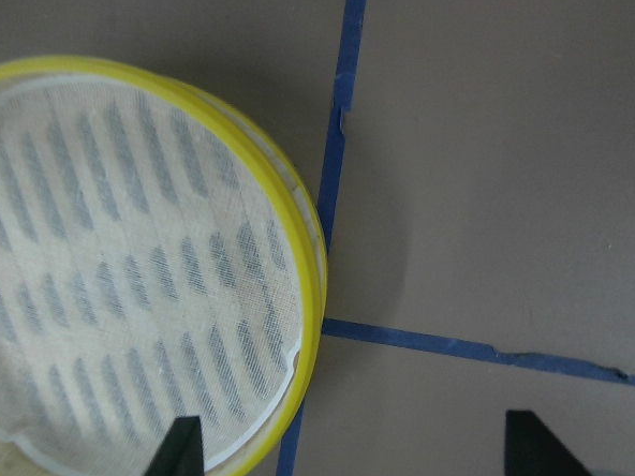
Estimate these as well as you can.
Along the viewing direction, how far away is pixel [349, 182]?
26.5 cm.
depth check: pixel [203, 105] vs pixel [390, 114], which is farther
Pixel [390, 114].
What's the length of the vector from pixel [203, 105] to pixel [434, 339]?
17.4 cm.
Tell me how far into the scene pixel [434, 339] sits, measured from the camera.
27.9 cm.
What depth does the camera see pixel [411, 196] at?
26.4 cm.
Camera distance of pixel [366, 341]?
28.2 cm.
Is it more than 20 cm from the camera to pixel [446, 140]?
Yes.
